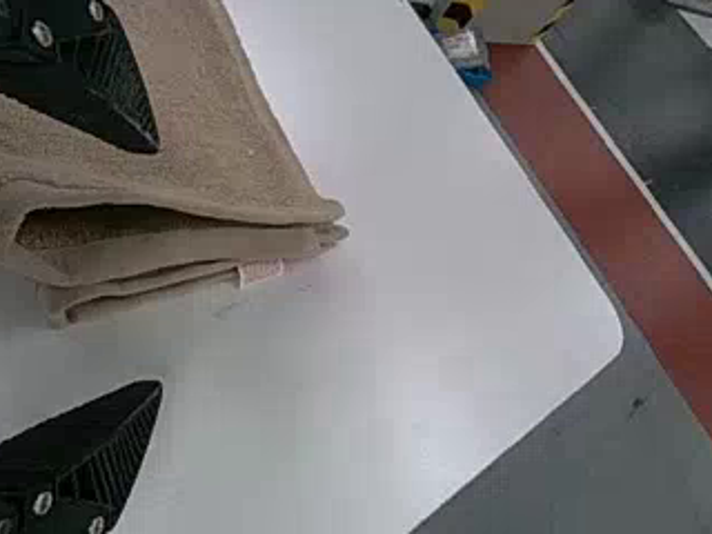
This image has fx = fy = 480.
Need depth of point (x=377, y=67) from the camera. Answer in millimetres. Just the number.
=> 416
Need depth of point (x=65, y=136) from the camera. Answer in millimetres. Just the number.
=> 242
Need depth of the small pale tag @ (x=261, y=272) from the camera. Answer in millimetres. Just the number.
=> 267
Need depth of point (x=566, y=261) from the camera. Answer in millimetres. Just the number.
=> 420
